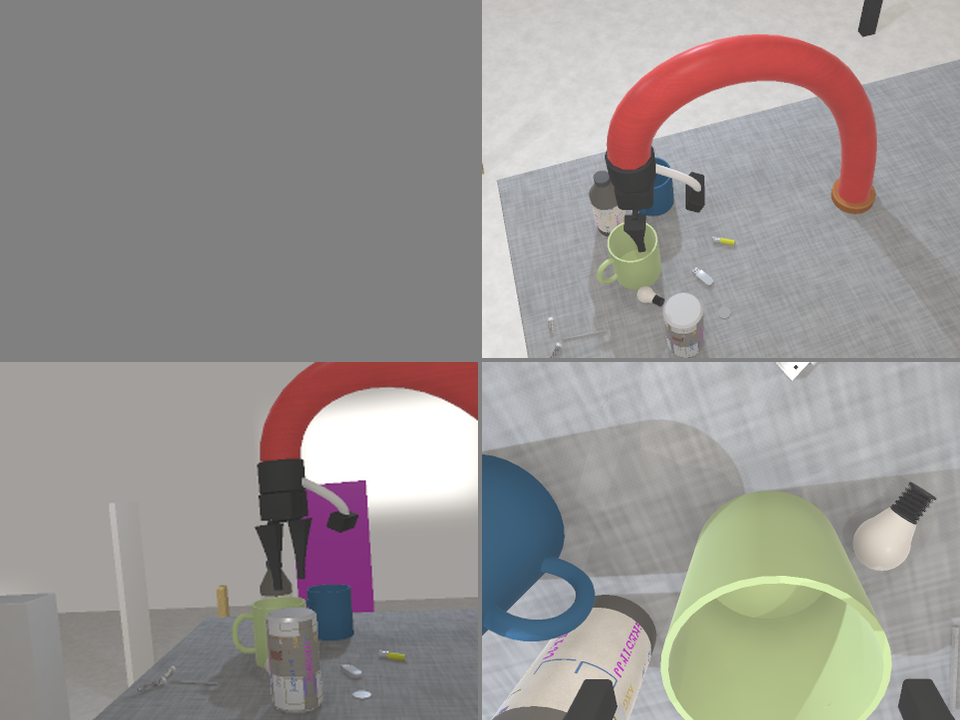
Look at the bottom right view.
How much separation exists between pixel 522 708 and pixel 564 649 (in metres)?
0.039

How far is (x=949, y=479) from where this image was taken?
20.9 centimetres

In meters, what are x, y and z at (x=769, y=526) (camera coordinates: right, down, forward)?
(0.022, -0.006, 0.171)

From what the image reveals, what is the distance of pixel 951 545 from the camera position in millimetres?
225

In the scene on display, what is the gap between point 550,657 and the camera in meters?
0.207

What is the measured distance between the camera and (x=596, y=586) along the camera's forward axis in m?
0.257

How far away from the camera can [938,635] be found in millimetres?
252

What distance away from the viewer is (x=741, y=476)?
0.715ft

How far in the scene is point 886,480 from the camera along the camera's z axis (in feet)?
0.696

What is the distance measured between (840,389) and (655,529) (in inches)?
5.13

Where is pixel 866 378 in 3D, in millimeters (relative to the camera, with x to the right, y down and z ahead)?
(74, -83, 191)

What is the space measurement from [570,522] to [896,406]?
0.197 m

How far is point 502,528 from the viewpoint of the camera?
0.189 metres

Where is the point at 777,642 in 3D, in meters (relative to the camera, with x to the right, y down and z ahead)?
(0.034, 0.061, 0.230)

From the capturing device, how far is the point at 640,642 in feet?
0.792

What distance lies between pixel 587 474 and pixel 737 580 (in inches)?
5.24
